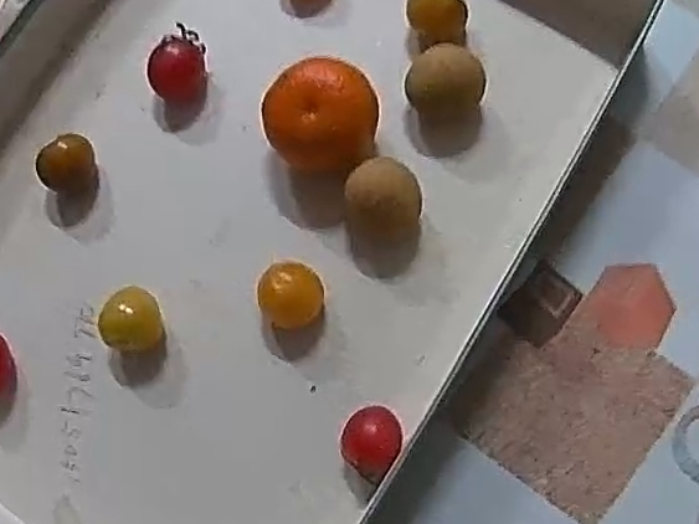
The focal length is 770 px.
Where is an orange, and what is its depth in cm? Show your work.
Pixel: (318, 114)
Edge pixels: (261, 112), (377, 117)
Size in the image = √((377 - 261)² + (117 - 112)²) = 116 px
Physical size ≈ 3.8 cm
Depth = focal length · physical size / size in the image = 770 · 3.8 / 116 = 25.2 cm
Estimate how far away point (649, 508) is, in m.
0.245
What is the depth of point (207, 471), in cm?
25.2
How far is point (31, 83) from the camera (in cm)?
27.8
